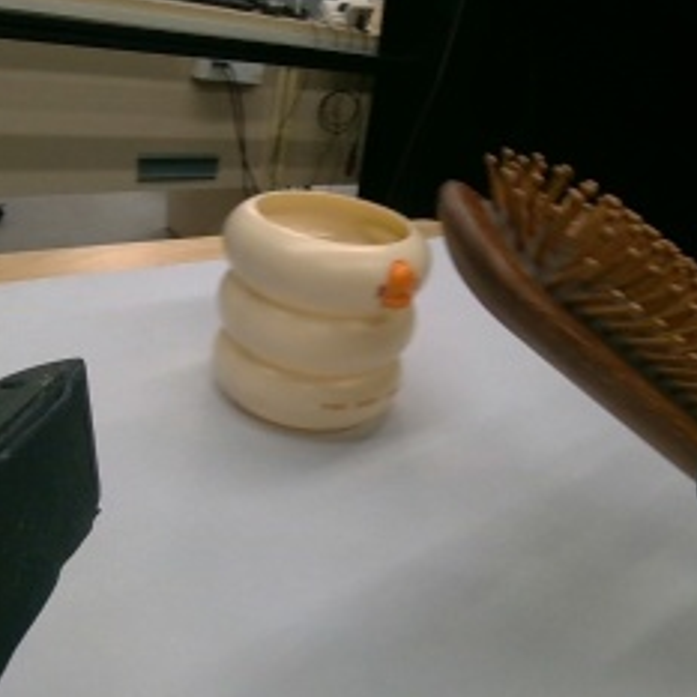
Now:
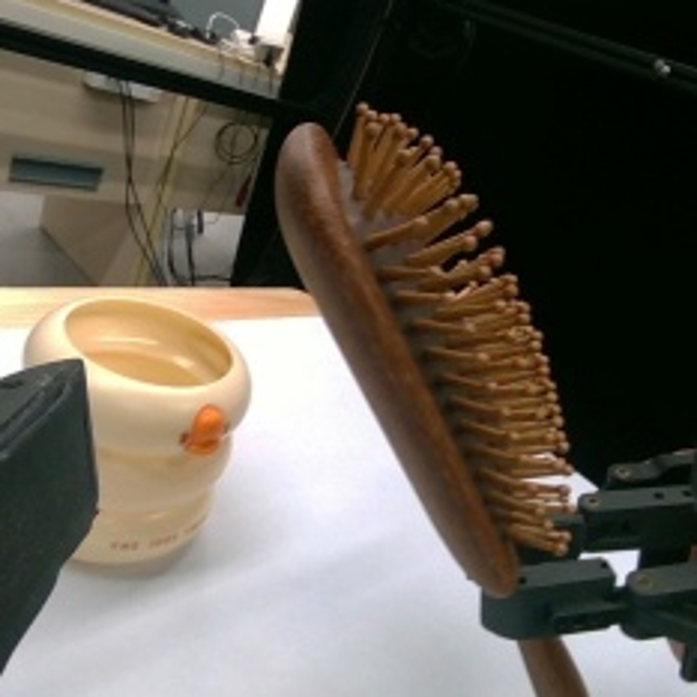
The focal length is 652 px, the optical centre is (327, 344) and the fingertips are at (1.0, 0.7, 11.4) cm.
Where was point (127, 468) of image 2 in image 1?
[325, 327]
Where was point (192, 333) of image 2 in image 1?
[365, 216]
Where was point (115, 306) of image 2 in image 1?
[294, 201]
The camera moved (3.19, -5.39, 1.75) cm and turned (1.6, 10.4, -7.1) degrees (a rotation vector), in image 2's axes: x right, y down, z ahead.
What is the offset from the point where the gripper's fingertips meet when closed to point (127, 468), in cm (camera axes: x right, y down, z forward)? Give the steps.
Same point in image 1: (325, 327)
Lens distortion: small
With the camera's turn undone = (325, 327) rotated by (-1.6, -10.4, 7.1) degrees = (207, 338)
Shift in y = 338 - 468 = -130 px
Pixels from centre = 338 - 344 = -6 px
Depth = (focal length * move down - pixels from centre * move ahead) / shift = (652 * (-5.39) - (-6) * 1.75) / (-130) = (-3514.28 - (-10.5)) / (-130) = -3503.78 / (-130) = 27.0 cm
Right of the camera = (x - centre x) * depth / focal length = (127 - 327) * 27.0 / 652 = -8.3 cm
Down from the camera = (y - centre y) * depth / focal length = (468 - 344) * 27.0 / 652 = 5.1 cm
Offset = (right, down, depth) - fingertips = (-8.3, 5.1, 27.0) - (1.0, 0.7, 11.4) = (-9.3, 4.4, 15.6) cm
Between the fingers? no
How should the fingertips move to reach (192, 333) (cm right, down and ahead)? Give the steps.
Same point in image 1: (365, 216)
Lens distortion: small
With the camera's turn undone = (365, 216) rotated by (-1.6, -10.4, 7.1) degrees = (261, 233)
Shift in y = 233 - 333 = -100 px
Pixels from centre = 233 - 344 = -111 px
Depth = (focal length * move down - pixels from centre * move ahead) / shift = (652 * (-5.39) - (-111) * 1.75) / (-100) = (-3514.28 - (-194.25)) / (-100) = -3320.03 / (-100) = 33.2 cm
Right of the camera = (x - centre x) * depth / focal length = (192 - 327) * 33.2 / 652 = -6.9 cm
Down from the camera = (y - centre y) * depth / focal length = (333 - 344) * 33.2 / 652 = -0.6 cm
Offset = (right, down, depth) - fingertips = (-6.9, -0.6, 33.2) - (1.0, 0.7, 11.4) = (-7.9, -1.3, 21.8) cm
Between the fingers? no
